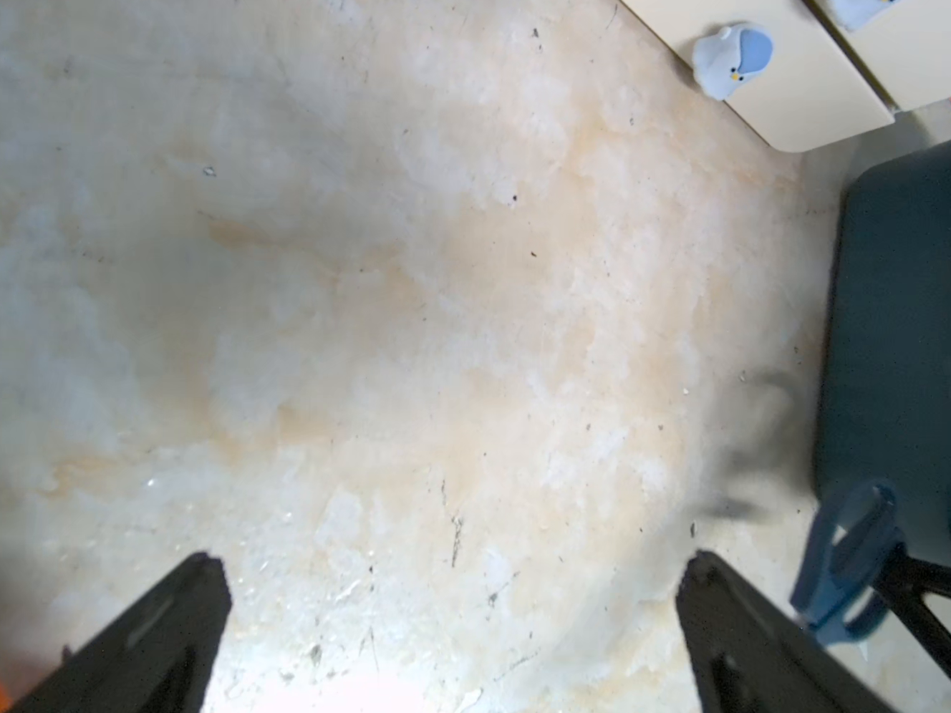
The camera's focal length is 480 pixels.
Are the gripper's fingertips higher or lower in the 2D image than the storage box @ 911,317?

The gripper's fingertips are lower in the 2D image.

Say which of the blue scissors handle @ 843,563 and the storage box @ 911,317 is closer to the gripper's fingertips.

The blue scissors handle is the closer one.

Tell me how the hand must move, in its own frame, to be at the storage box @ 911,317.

The hand-frame displacement from the fingertips to the storage box @ 911,317 is 228 mm right, 28 mm down and 152 mm forward.

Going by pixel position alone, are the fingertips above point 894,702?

Yes.

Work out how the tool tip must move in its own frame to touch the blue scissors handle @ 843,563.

You'd move 150 mm right, 83 mm down and 63 mm forward.

